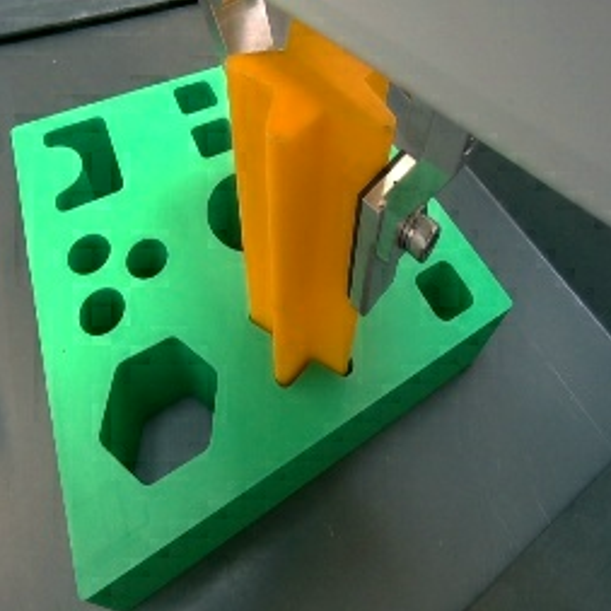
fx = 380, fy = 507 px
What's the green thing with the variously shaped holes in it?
A peg insertion board.
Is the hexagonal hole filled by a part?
No, the hexagonal hole is empty.
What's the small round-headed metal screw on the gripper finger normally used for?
Fastening parts together.
Could you estimate how far the spot at (141, 518) is from the camera (millimeters)? Tell me briefly.
Roughly 146mm.
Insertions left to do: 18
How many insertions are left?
18 insertions.
